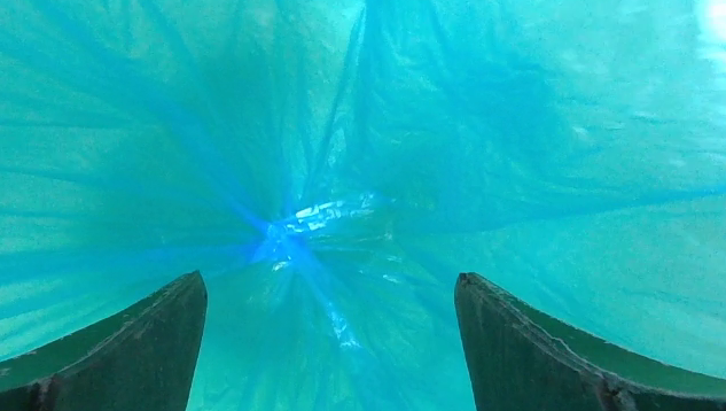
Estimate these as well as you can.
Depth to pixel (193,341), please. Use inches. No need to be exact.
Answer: 5 in.
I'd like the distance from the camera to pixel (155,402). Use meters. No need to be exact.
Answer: 0.10 m.
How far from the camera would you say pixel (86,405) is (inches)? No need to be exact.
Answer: 3 in.
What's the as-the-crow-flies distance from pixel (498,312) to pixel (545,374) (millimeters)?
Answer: 25 mm.
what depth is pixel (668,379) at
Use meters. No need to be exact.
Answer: 0.07 m.
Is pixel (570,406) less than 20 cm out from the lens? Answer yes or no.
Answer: Yes.
